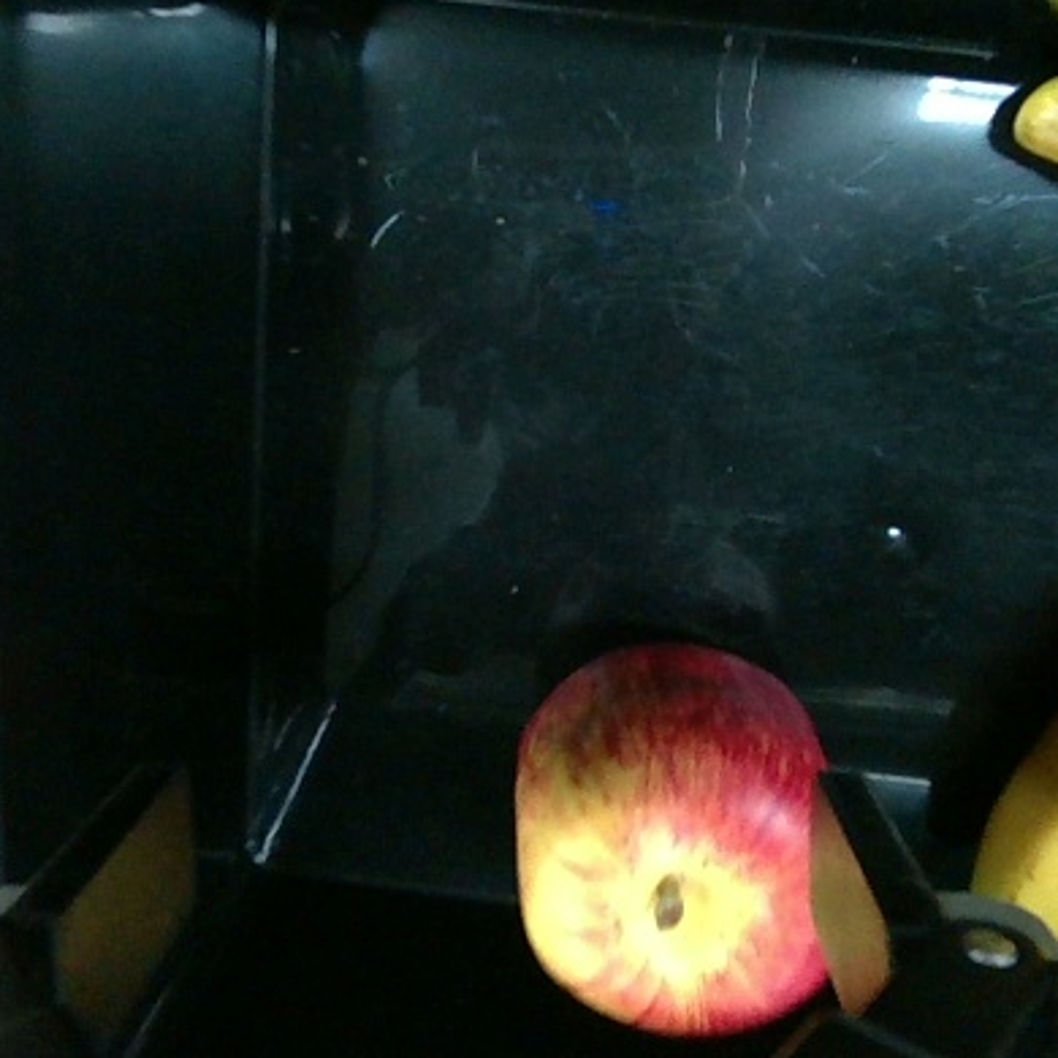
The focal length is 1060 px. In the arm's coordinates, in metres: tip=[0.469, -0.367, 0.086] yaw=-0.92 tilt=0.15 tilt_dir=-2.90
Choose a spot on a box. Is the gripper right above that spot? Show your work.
Box: at (514, 253)
Spot straight below the gripper: (546, 605)
Gap right in the picture ~ -0.006 m
Gap up in the picture ~ 0.083 m
Picture right, in the arm's axes = (cos(yaw), sin(yaw)) = (cos(-0.92), sin(-0.92)) = (0.606, -0.796)
Picture up, in the arm's axes = (-sin(yaw), cos(yaw)) = (0.796, 0.606)
Move = gap right * picture right + gap up * picture up = -0.006 * (0.606, -0.796) + 0.083 * (0.796, 0.606) = (0.062, 0.055) m
New position = tip + move = (0.469, -0.367) + (0.062, 0.055) = (0.531, -0.312) m
Length of the move = sqrt(0.062**2 + 0.055**2) = 0.083 m
Lined up (within 0.02 m)? 0.083 >= 0.02, so no
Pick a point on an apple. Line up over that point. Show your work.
Apple: at (671, 758)
Spot straight below the gripper: (546, 605)
Gap right in the picture ~ 0.027 m
Gap up in the picture ~ -0.007 m
Picture right, in the arm's axes = (cos(yaw), sin(yaw)) = (cos(-0.92), sin(-0.92)) = (0.606, -0.796)
Picture up, in the arm's axes = (-sin(yaw), cos(yaw)) = (0.796, 0.606)
Move = gap right * picture right + gap up * picture up = 0.027 * (0.606, -0.796) + (-0.007) * (0.796, 0.606) = (0.011, -0.026) m
New position = tip + move = (0.469, -0.367) + (0.011, -0.026) = (0.480, -0.393) m
Length of the move = sqrt(0.011**2 + (-0.026)**2) = 0.028 m
Lined up before the move (within 0.02 m)? 0.028 >= 0.02, so no
